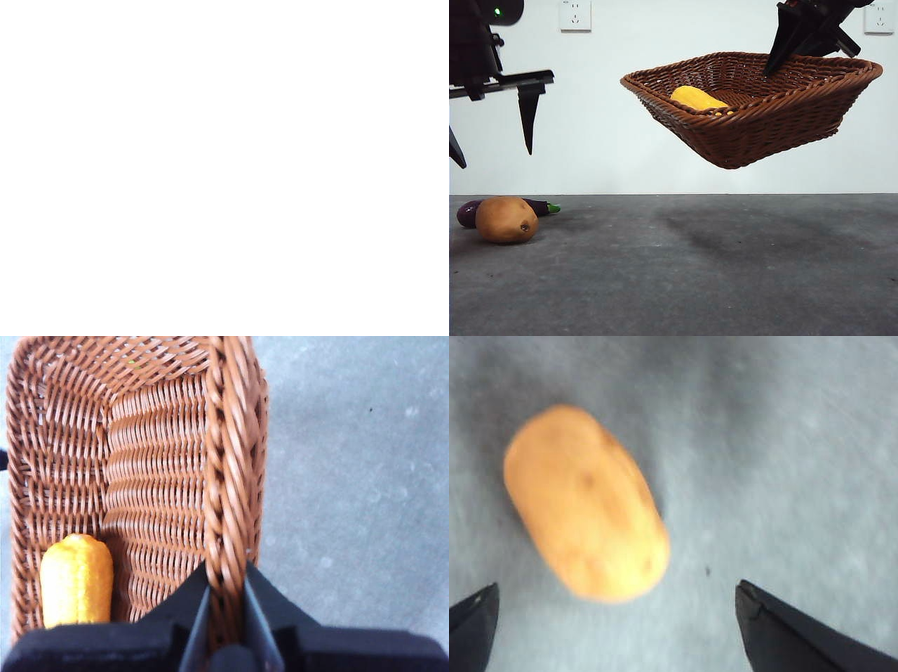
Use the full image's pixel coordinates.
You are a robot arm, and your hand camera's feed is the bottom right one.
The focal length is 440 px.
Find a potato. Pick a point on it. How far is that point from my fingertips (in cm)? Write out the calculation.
Where the fingertips would meet: at (618, 596), depth ≈ 13.3 cm
Potato: at (587, 505), depth ≈ 18.0 cm
Forward = object depth - fingertip depth = 18.0 - 13.3 = 4.7 cm
Right of the fingertips ≈ -1.3 cm
Down from the fingertips ≈ -2.8 cm
Total distance = sqrt(forward^2 + right^2 + down^2) = sqrt(4.7^2 + (-1.3)^2 + (-2.8)^2) = 5.6 cm
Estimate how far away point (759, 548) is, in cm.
26.0
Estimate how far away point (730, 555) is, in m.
0.256
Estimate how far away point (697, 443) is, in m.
0.247
